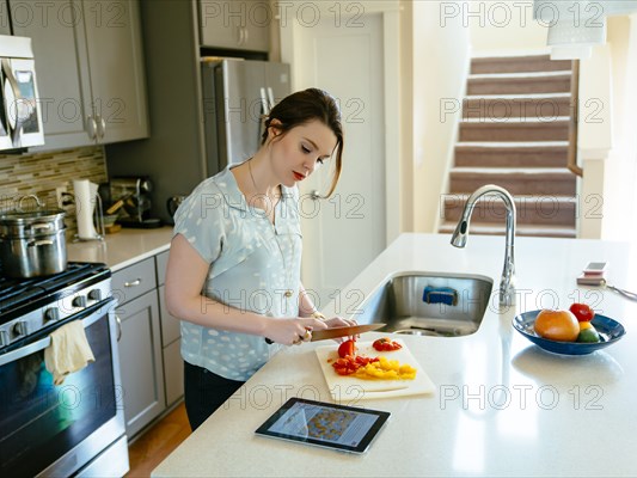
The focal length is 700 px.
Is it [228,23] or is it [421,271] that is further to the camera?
[228,23]

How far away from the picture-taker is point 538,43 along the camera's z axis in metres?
7.22

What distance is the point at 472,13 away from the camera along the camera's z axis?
658 cm

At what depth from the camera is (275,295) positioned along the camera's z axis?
1752 millimetres

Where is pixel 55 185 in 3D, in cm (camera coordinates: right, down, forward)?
(-128, -26, 340)

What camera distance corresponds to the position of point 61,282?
2.46 m

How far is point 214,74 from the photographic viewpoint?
3527 mm

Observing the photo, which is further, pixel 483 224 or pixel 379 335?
pixel 483 224

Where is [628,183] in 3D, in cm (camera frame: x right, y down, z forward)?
(240, -43, 543)

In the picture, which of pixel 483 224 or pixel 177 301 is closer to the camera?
pixel 177 301

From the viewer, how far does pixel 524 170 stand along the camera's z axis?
18.4ft

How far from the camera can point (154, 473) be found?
1.25 meters

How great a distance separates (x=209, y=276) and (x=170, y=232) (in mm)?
1893

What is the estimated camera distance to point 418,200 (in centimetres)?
439

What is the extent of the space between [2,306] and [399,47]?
106 inches

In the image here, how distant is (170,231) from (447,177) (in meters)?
2.76

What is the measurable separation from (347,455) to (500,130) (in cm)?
502

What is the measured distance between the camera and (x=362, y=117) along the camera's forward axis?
425 cm

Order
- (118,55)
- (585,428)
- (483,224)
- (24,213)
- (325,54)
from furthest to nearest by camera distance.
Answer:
1. (483,224)
2. (325,54)
3. (118,55)
4. (24,213)
5. (585,428)

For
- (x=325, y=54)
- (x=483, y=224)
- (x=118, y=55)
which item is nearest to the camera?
(x=118, y=55)

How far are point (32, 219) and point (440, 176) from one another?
3424mm

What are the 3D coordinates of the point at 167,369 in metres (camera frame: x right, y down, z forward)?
(-0.70, 0.61, 3.27)

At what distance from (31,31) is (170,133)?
993 mm
